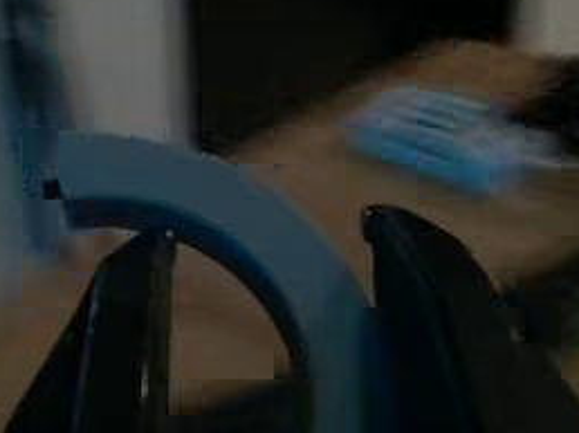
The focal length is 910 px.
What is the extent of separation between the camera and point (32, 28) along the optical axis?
2.401ft

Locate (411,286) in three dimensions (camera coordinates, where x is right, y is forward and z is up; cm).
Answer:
(1.2, 9.1, -0.7)

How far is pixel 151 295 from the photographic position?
9.0 cm

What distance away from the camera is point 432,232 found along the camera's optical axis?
10.0 centimetres

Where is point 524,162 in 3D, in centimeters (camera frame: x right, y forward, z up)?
(11.1, 44.5, 2.7)

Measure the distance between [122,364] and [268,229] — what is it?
30 mm

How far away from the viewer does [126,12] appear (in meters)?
0.83

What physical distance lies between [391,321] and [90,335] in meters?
0.03

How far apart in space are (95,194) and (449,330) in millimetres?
45

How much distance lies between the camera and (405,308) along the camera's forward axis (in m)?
0.09

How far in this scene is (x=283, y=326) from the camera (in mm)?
102

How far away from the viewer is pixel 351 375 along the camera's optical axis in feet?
0.32

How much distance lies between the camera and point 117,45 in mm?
838

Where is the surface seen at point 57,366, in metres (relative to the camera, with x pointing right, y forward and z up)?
(-0.021, 0.084, -0.014)

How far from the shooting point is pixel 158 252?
0.10 m
